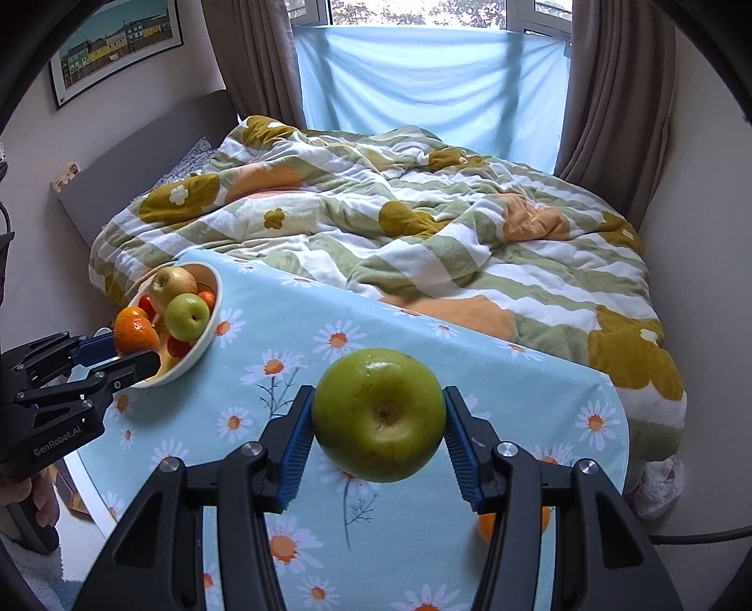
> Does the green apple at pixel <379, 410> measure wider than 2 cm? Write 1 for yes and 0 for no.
1
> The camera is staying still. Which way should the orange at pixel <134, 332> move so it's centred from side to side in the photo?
right
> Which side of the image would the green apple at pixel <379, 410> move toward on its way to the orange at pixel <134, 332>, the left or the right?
left
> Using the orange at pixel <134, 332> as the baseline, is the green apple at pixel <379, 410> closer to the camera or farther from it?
closer
